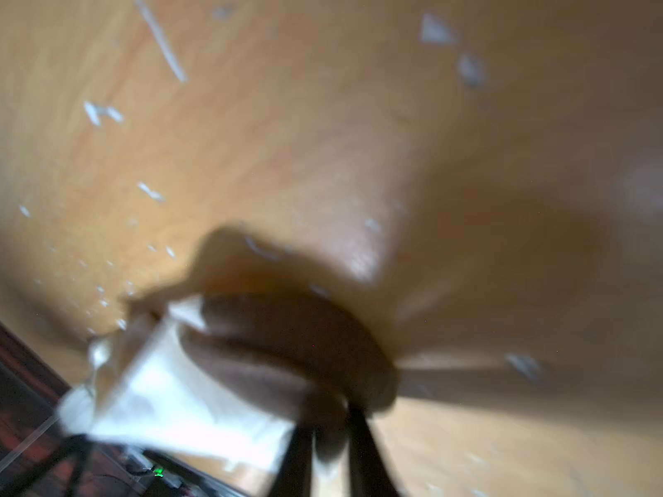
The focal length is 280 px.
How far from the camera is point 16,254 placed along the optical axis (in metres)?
0.200

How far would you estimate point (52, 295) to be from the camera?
0.217 m

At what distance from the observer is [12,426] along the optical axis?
50.2cm

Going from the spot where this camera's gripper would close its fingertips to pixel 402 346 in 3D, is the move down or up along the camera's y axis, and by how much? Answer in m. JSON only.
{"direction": "up", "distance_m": 0.024}

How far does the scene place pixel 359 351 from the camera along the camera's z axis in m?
0.081

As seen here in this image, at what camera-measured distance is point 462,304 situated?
0.209 ft

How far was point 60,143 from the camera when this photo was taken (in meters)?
0.098

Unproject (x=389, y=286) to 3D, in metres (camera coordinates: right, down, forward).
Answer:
(0.014, 0.009, 0.070)

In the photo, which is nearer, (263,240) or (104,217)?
(263,240)

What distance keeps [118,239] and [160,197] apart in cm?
4.8

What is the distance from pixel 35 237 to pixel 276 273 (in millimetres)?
181

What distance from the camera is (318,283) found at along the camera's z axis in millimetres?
80

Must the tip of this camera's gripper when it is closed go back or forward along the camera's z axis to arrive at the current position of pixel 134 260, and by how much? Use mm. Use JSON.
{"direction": "forward", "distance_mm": 26}

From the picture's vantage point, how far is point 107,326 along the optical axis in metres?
0.195

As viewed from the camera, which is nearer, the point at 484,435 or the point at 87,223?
the point at 484,435

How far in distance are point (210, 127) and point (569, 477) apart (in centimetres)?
12.8

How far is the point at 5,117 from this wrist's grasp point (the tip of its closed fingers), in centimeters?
16.1

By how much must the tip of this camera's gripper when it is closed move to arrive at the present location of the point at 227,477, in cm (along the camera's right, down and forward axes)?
(-11.3, 18.6, 20.9)

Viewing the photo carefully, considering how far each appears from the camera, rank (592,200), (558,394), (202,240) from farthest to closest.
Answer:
(202,240) > (558,394) > (592,200)

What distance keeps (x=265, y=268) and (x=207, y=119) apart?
4.1 cm

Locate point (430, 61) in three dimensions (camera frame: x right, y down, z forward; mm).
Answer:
(15, -27, 44)

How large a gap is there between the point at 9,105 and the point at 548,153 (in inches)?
6.60

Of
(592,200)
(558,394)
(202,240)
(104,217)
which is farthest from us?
(104,217)

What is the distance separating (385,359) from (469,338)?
0.026 m

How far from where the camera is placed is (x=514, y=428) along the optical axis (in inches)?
3.05

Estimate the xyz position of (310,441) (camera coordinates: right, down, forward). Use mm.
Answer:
(-6, 47, 73)
